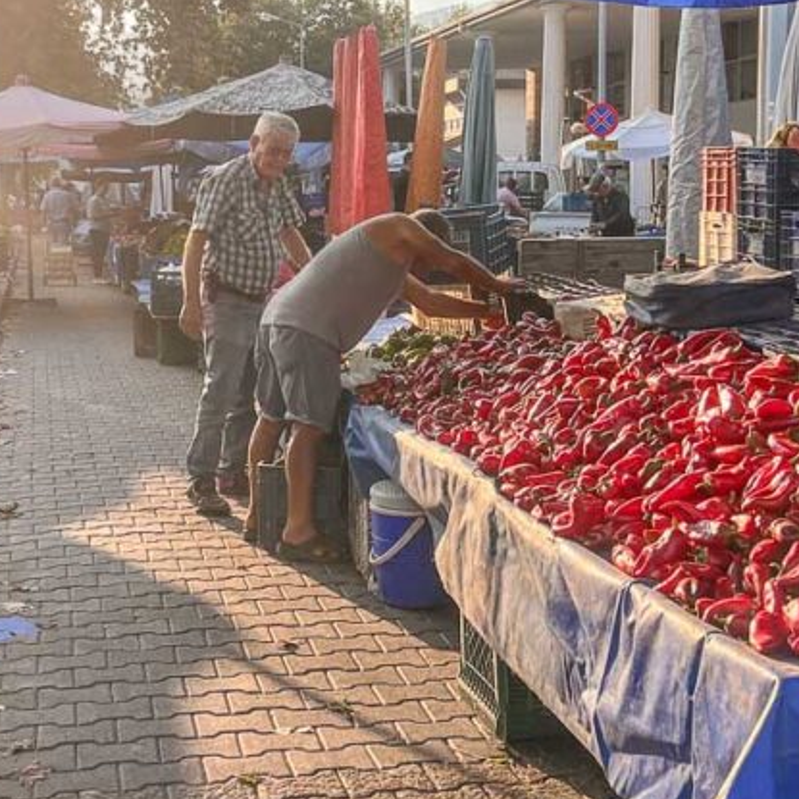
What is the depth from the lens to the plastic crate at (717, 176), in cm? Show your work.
Edge pixels: (720, 146), (719, 212)
True size across the line of sight ≈ 32.0 cm
Size in pixels = √((720 − 719)² + (212 − 146)²) = 66 px
Focal length ≈ 1390 px
Depth = focal length × true size ÷ size in pixels = 1390 × 32.0 ÷ 66 = 673.9 cm
